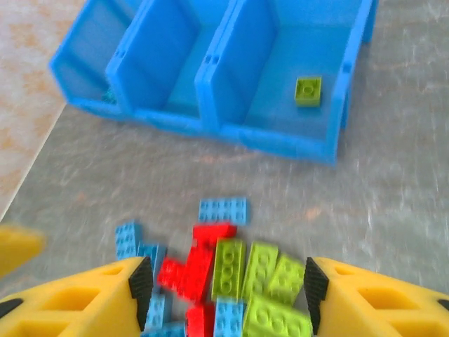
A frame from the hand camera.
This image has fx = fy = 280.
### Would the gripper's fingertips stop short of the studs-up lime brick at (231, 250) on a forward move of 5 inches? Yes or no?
yes

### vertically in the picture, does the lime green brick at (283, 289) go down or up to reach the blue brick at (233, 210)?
up

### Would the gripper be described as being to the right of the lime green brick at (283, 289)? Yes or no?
no

